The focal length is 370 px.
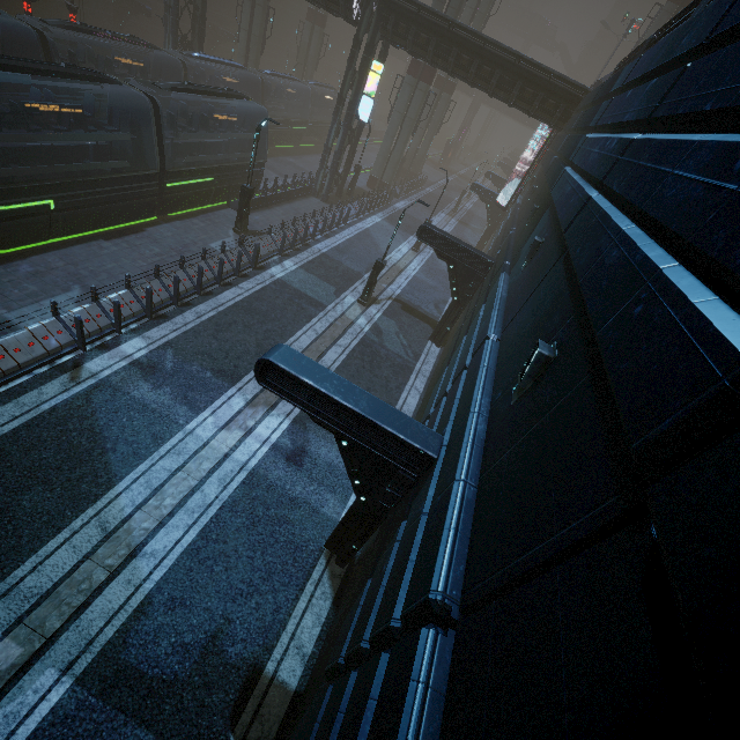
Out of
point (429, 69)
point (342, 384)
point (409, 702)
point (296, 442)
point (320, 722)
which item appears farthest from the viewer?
point (429, 69)

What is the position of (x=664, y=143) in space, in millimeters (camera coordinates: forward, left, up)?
(4352, -3461, 2659)

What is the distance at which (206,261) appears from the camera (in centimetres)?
1528

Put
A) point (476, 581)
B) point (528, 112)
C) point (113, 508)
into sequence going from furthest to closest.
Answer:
point (528, 112)
point (113, 508)
point (476, 581)

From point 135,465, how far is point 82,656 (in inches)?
152

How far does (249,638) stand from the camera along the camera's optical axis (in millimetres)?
7586

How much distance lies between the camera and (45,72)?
1184 centimetres

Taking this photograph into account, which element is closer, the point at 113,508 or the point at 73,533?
the point at 73,533

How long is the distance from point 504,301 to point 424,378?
6894 millimetres

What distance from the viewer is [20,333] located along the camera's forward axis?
979 cm

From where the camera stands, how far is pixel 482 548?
361cm

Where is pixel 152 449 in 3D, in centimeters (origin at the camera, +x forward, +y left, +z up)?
(963, 567, -206)

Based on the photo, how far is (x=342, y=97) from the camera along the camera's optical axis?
23.9m

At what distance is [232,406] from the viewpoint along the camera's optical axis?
37.9 feet

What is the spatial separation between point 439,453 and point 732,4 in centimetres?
738

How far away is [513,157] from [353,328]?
80475 mm

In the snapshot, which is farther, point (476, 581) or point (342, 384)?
point (342, 384)

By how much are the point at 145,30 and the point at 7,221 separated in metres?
38.7

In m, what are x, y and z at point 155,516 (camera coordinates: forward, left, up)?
(8.53, 4.95, -3.37)

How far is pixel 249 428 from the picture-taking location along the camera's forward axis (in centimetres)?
1117

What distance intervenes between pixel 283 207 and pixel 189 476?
66.0ft

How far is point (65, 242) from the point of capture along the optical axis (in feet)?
50.6

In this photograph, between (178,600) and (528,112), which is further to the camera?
(528,112)
